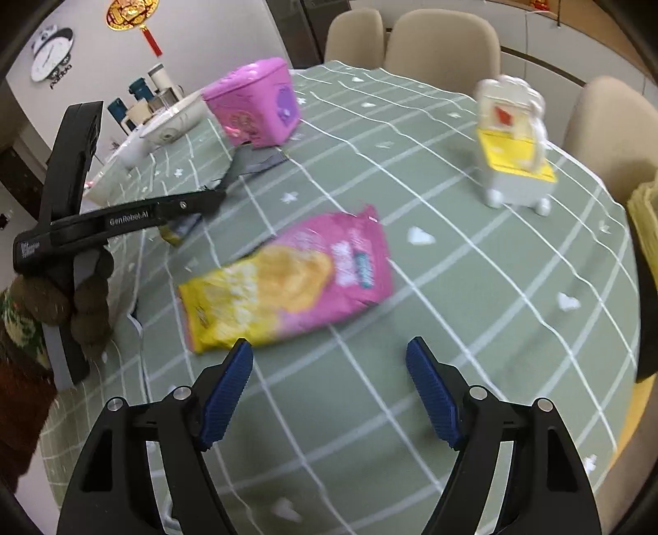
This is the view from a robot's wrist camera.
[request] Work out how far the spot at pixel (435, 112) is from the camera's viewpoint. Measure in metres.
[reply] 0.219 m
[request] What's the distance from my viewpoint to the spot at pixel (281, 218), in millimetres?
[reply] 187 mm
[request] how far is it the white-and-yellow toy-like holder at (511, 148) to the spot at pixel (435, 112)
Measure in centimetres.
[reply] 12.2 cm
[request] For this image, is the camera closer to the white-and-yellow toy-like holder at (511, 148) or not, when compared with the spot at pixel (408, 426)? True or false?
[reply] false
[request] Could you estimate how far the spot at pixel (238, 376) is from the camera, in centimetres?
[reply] 9.7 cm
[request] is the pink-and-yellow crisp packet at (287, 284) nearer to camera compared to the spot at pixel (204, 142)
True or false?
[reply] true
